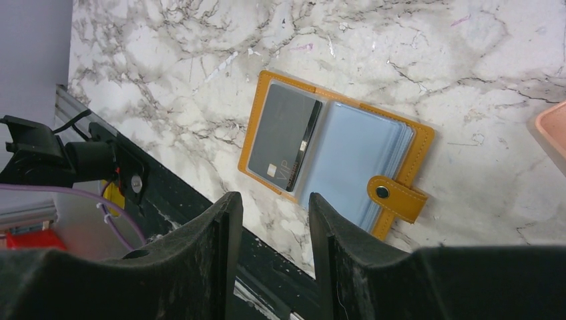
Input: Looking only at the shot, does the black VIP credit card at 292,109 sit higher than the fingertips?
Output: yes
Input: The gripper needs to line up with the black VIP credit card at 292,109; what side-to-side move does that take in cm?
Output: 1.2 cm right
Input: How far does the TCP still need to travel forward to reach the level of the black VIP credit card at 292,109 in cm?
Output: 11.4 cm
